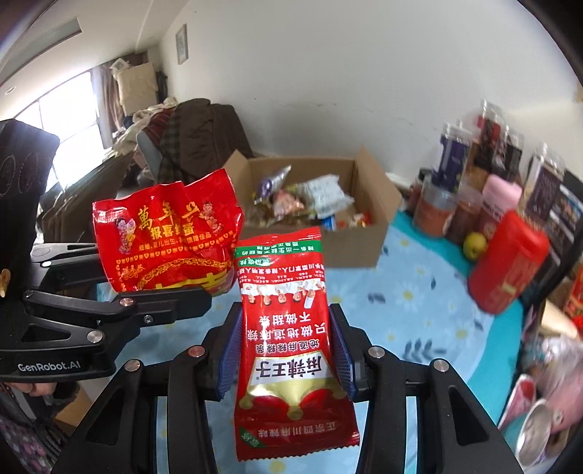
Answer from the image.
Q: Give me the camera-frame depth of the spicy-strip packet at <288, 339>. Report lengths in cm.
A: 10.4 centimeters
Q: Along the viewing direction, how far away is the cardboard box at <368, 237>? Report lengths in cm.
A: 28.9 centimeters
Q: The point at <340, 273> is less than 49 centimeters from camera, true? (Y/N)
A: Y
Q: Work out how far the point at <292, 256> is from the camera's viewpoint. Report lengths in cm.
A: 13.0 centimeters
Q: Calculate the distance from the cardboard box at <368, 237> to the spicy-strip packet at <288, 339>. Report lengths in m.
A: 0.223 meters
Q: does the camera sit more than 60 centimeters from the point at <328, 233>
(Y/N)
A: N
